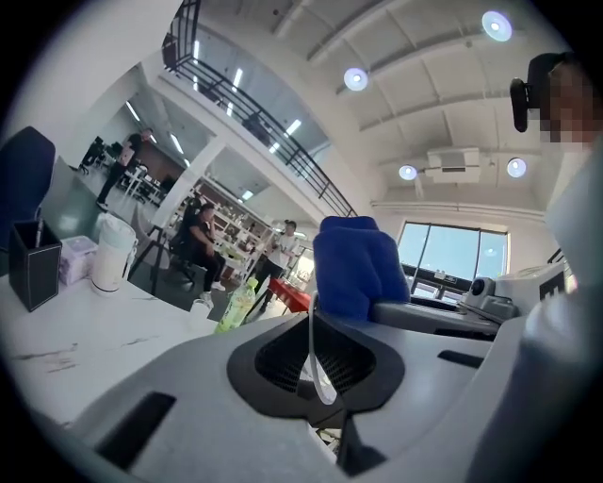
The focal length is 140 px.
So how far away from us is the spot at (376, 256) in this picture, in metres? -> ~0.13 metres.
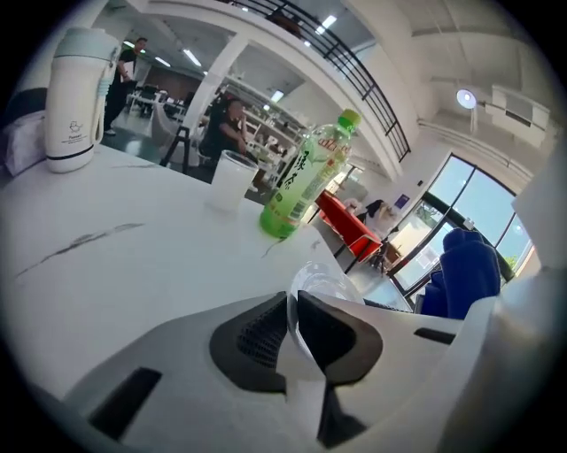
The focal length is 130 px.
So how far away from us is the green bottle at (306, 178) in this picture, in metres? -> ~0.17 metres.
